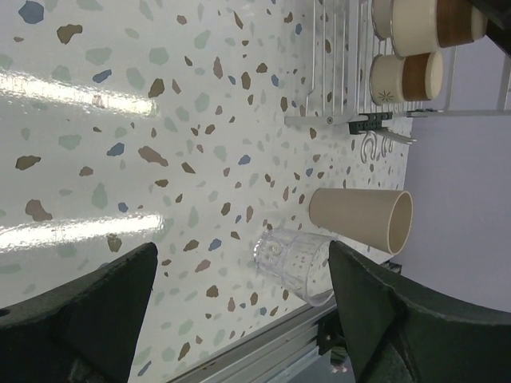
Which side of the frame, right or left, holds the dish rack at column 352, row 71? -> right
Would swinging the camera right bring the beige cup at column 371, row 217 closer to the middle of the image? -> yes
